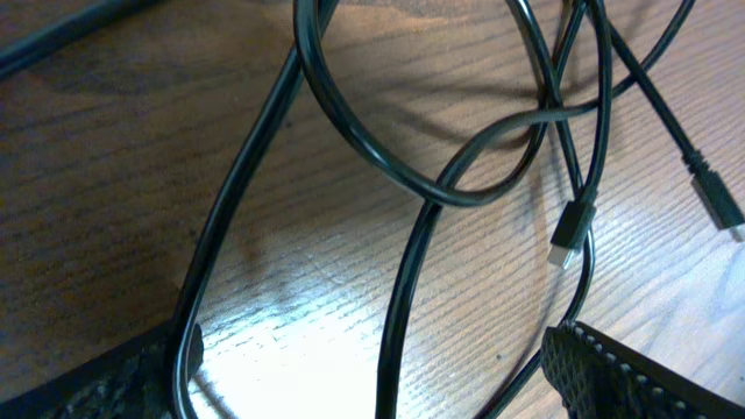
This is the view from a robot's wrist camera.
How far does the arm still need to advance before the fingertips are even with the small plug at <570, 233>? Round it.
6 cm.
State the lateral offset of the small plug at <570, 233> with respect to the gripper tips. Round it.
Right 8 cm.
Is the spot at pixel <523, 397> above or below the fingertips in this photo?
Below.
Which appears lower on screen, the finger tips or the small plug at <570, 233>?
The finger tips.
